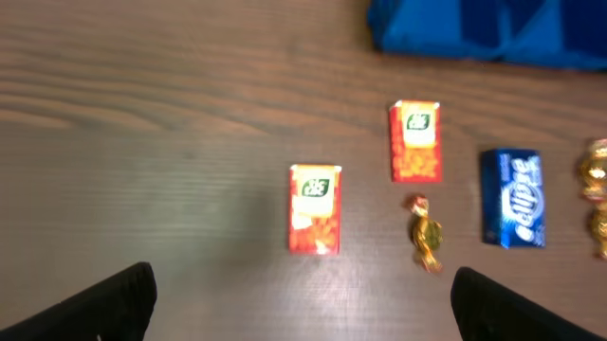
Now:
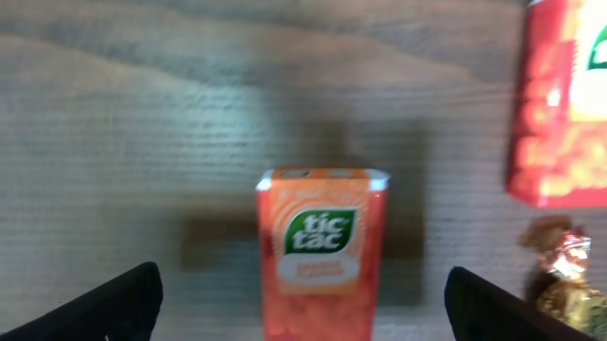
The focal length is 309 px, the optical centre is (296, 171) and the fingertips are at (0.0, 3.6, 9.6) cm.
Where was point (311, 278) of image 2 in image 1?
[312, 208]
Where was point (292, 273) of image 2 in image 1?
[304, 204]
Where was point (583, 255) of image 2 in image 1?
[424, 204]
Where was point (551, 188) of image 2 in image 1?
[404, 173]
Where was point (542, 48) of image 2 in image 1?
[394, 123]
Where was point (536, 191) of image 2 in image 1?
[399, 176]
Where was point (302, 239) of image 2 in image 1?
[308, 190]
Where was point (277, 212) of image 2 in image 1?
[298, 179]
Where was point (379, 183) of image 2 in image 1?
[338, 167]
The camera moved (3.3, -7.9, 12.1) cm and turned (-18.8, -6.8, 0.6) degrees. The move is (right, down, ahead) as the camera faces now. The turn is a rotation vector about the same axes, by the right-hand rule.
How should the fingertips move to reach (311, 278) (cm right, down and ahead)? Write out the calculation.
In image 1: (312, 208)
Lens distortion: small
Without the rotation = (312, 208) rotated by (18.8, 6.8, -0.6) degrees = (350, 105)
Disparity in y = 105 - 278 = -173 px
Pixels from centre = 105 - 171 = -66 px
Depth = (focal length × move down - pixels from centre × move ahead) / disparity = (309 × (-7.9) - (-66) × 12.1) / (-173) = (-2441.1 - (-798.6)) / (-173) = -1642.5 / (-173) = 9.5 cm
Right of the camera = (x - centre x) × depth / focal length = (311 - 296) × 9.5 / 309 = 0.5 cm
Down from the camera = (y - centre y) × depth / focal length = (278 - 171) × 9.5 / 309 = 3.3 cm
From the fingertips = (right, down, depth) - fingertips = (0.5, 3.3, 9.5) - (0.0, 3.6, 9.6) = (0.5, -0.3, -0.1) cm
Is that point where the fingertips would close? yes
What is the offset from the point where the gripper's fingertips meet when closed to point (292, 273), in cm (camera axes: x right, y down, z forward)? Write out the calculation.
In image 1: (304, 204)
Lens distortion: small
Without the rotation = (304, 204) rotated by (18.8, 6.8, -0.6) degrees = (342, 101)
Disparity in y = 101 - 273 = -172 px
Pixels from centre = 101 - 171 = -70 px
Depth = (focal length × move down - pixels from centre × move ahead) / disparity = (309 × (-7.9) - (-70) × 12.1) / (-172) = (-2441.1 - (-847)) / (-172) = -1594.1 / (-172) = 9.3 cm
Right of the camera = (x - centre x) × depth / focal length = (292 - 296) × 9.3 / 309 = -0.1 cm
Down from the camera = (y - centre y) × depth / focal length = (273 - 171) × 9.3 / 309 = 3.1 cm
From the fingertips = (right, down, depth) - fingertips = (-0.1, 3.1, 9.3) - (0.0, 3.6, 9.6) = (-0.1, -0.5, -0.3) cm
Is that point where the fingertips would close? yes
